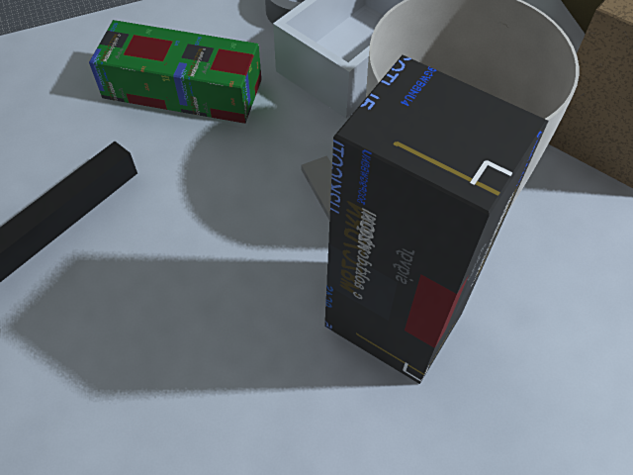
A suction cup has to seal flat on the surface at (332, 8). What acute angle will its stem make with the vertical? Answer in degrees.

about 90 deg

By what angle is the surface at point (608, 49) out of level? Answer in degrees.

about 90 deg

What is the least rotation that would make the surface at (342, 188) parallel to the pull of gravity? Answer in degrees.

about 0 deg

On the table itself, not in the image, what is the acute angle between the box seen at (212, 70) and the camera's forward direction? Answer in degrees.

about 78 deg

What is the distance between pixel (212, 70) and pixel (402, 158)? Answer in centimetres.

about 21.1 cm

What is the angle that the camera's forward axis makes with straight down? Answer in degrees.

about 32 deg

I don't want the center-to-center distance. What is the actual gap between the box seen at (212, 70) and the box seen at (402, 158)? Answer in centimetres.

about 11.9 cm

